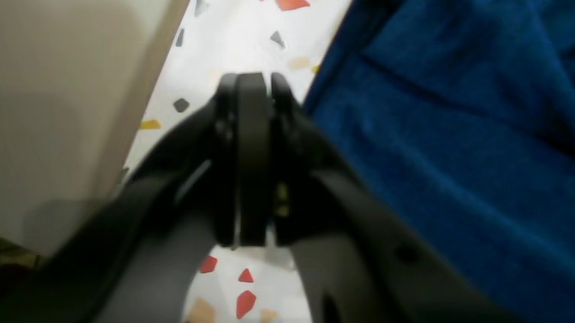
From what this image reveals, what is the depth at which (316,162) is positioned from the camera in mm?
87

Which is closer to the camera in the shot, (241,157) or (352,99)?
(241,157)

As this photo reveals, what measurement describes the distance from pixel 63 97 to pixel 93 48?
31mm

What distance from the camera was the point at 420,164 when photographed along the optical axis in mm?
193

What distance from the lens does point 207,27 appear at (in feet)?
0.62

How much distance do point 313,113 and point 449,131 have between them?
0.06m

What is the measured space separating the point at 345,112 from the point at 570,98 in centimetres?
9.0

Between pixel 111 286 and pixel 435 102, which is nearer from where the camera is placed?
pixel 111 286

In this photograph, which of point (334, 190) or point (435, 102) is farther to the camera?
point (435, 102)

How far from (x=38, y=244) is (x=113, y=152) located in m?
0.06

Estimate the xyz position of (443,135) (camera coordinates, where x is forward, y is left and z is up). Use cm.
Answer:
(19.4, -7.1, 1.3)

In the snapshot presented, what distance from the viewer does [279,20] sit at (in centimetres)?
19.7

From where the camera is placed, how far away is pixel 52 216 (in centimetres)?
20.5

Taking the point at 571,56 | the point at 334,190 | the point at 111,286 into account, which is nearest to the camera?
the point at 111,286

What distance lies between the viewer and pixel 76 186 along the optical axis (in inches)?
8.06

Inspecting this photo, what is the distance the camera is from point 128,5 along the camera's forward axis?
0.667ft

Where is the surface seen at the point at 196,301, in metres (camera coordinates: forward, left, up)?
(0.184, 0.041, -0.062)

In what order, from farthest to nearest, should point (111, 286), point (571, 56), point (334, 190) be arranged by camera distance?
point (571, 56), point (334, 190), point (111, 286)

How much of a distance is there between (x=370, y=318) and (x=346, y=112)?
0.14m

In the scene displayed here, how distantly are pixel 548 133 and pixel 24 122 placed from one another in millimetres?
257

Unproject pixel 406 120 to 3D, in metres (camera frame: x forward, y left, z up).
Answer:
(0.194, -0.055, 0.020)

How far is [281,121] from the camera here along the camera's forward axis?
102 mm

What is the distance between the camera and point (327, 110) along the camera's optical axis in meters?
0.19
